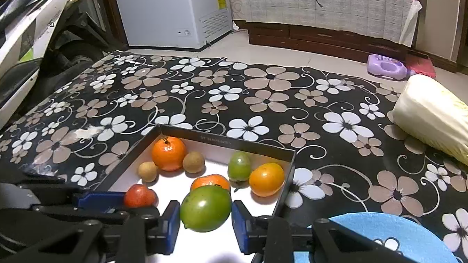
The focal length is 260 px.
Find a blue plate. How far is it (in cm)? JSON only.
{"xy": [404, 236], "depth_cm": 16.7}
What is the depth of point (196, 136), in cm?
30.5
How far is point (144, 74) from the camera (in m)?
0.568
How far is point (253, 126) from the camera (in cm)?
36.2
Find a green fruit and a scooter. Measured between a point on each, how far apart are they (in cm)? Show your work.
Green fruit: at (207, 207), depth: about 13.8 cm
Scooter: at (9, 57), depth: about 80.8 cm
Offset across the image: about 90.4 cm
Depth offset = 80.8 - 13.8 = 67.0 cm
Straight-line distance = sqrt(offset across the image^2 + depth offset^2) = sqrt(90.4^2 + 67.0^2) = 112.5 cm
